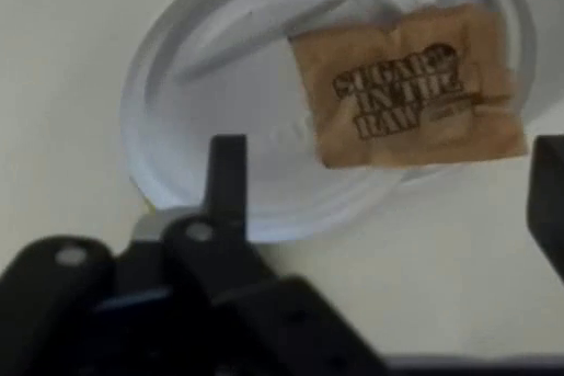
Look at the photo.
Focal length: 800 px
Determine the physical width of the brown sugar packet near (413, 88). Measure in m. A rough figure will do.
0.06 m
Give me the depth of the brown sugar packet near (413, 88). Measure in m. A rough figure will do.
0.22 m
